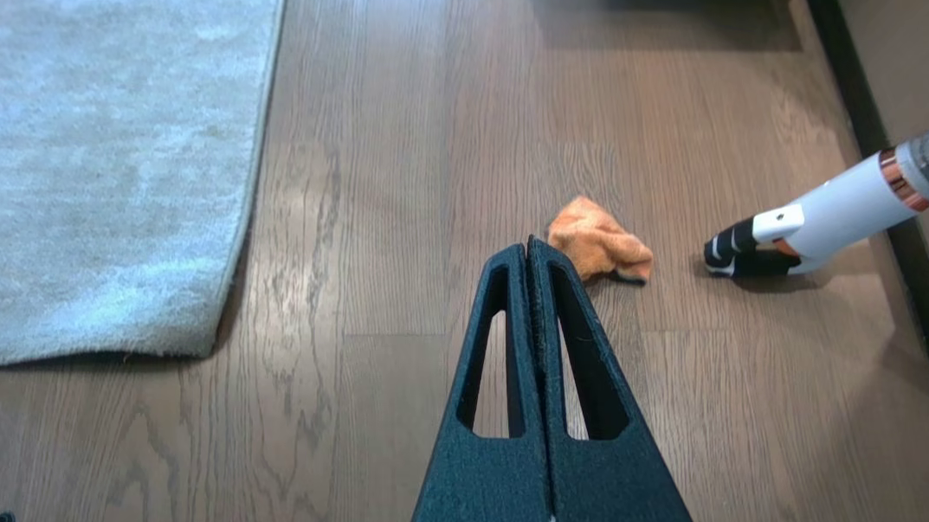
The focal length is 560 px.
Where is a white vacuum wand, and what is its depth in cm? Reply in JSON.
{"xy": [781, 243], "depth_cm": 66.2}
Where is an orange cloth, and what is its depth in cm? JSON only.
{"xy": [604, 249], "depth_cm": 68.7}
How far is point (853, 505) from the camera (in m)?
0.642
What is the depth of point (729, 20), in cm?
94.1
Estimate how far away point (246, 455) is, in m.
0.642
